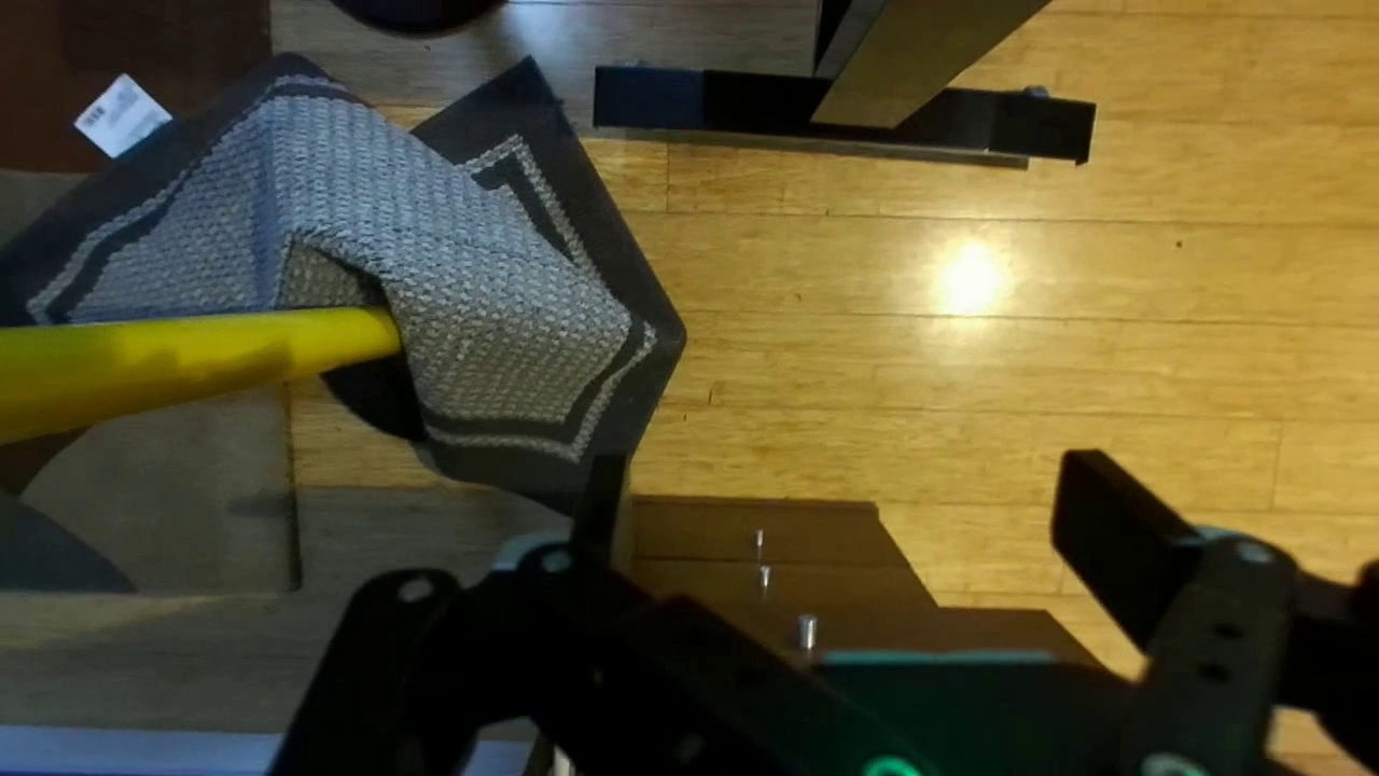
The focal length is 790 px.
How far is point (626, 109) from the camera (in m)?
1.057
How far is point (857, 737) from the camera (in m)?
0.074
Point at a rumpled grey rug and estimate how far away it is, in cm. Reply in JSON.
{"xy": [453, 237], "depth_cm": 98.4}
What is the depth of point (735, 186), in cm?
113.0
